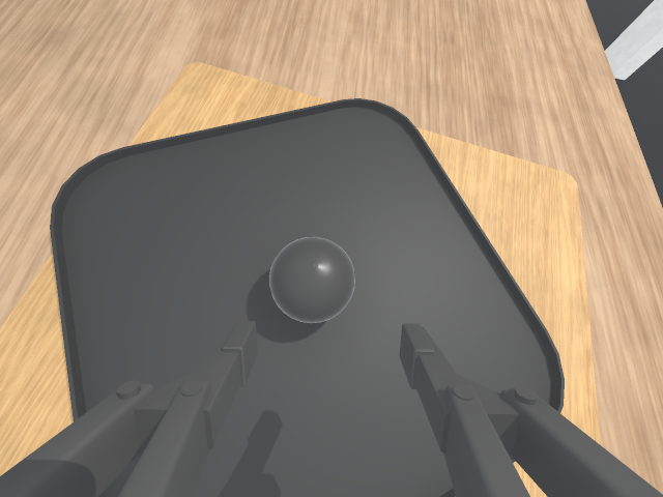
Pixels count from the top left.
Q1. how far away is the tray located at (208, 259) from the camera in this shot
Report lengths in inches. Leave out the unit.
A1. 8.8

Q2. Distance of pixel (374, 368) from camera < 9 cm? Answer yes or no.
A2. no

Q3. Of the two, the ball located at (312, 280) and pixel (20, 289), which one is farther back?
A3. pixel (20, 289)

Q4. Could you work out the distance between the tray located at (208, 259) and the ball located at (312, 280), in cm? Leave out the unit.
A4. 9.8

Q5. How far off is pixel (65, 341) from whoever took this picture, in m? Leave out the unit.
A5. 0.185

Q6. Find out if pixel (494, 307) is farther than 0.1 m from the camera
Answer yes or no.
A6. yes

